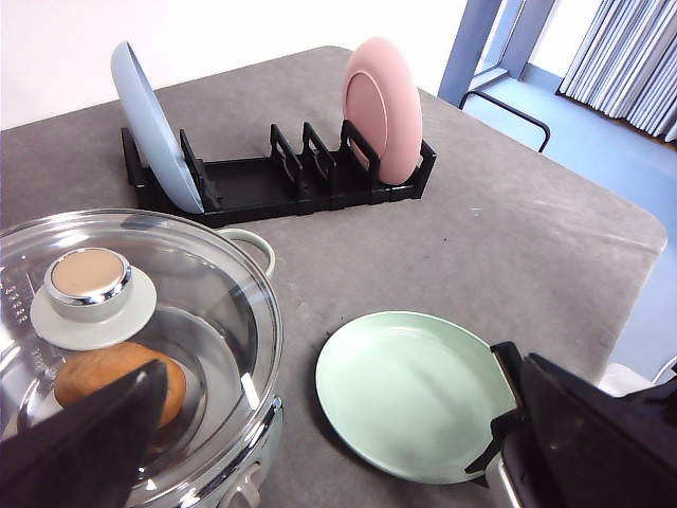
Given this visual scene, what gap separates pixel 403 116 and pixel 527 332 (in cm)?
30.9

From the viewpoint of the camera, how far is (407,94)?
0.60m

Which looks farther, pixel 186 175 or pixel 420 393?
pixel 186 175

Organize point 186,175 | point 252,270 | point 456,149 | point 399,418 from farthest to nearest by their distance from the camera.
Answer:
1. point 456,149
2. point 186,175
3. point 399,418
4. point 252,270

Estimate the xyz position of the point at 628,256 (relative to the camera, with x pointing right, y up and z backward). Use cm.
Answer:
(42.9, -0.5, -74.9)

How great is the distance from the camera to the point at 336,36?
111.3 cm

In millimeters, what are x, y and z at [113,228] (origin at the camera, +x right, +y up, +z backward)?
(-194, 20, -393)

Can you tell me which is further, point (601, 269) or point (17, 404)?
point (601, 269)

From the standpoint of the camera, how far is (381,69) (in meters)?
0.60

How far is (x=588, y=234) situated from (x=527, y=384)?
0.74 metres

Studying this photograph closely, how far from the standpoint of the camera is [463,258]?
66.8 centimetres

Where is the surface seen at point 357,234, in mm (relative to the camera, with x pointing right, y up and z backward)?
(7, 26, -660)

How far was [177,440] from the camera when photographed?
38.3cm

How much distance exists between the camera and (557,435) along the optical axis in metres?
0.10

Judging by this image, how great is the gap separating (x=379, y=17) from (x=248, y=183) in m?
0.73

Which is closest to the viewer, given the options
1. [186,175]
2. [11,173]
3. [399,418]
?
[399,418]

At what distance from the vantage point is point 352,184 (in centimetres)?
72.5

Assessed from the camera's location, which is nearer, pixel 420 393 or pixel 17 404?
pixel 17 404

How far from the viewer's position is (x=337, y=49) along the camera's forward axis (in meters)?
1.11

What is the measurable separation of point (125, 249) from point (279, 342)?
162 millimetres

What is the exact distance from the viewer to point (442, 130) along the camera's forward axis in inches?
36.59

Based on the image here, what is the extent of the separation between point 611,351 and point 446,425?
26.4 centimetres

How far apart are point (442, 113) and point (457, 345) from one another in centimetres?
59.1
